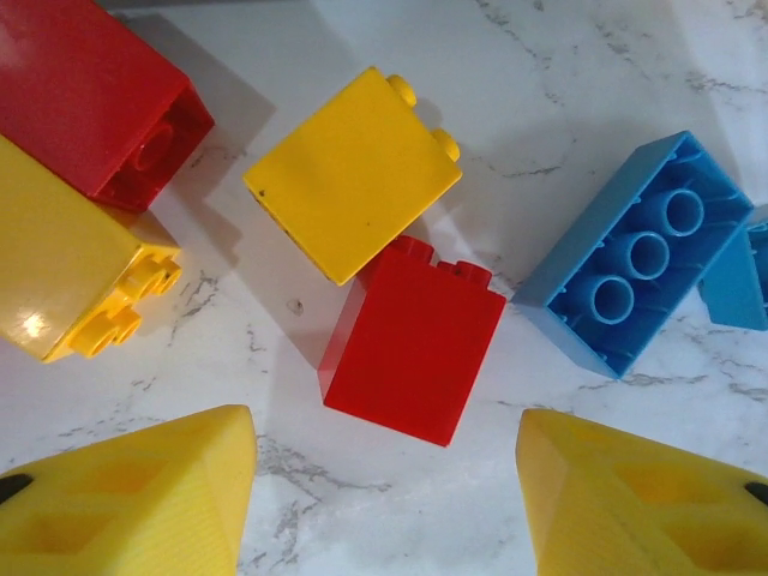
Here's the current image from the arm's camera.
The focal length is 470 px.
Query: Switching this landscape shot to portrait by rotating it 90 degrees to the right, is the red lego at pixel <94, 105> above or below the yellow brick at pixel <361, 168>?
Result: above
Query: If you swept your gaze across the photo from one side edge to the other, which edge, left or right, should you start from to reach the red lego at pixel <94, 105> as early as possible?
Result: left
